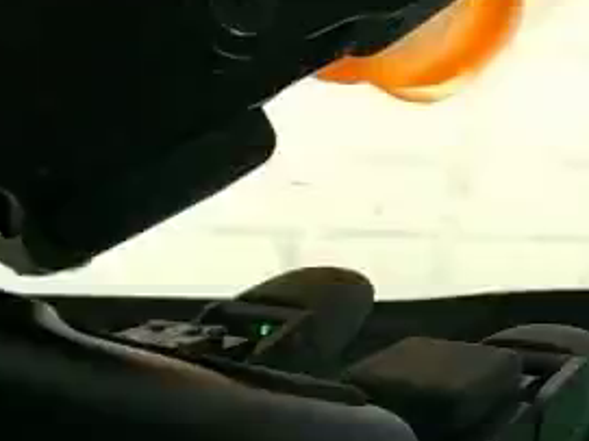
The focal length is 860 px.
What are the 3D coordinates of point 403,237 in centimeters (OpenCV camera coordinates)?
(5.8, 0.9, 45.0)

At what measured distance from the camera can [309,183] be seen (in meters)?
0.397

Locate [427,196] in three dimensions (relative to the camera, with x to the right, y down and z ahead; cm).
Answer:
(6.3, -1.1, 40.0)

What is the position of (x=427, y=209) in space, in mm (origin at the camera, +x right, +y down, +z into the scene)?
(66, -5, 416)

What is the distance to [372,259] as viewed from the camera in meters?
0.483

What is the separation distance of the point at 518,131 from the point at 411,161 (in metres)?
0.052

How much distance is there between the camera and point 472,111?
32.8 cm

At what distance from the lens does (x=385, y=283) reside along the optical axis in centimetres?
51.7

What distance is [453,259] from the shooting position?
476mm

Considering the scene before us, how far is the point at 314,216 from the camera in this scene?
43.1 cm

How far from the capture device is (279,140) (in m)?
0.361

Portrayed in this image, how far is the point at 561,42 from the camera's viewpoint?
11.03 inches

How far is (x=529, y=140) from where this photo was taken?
0.344m
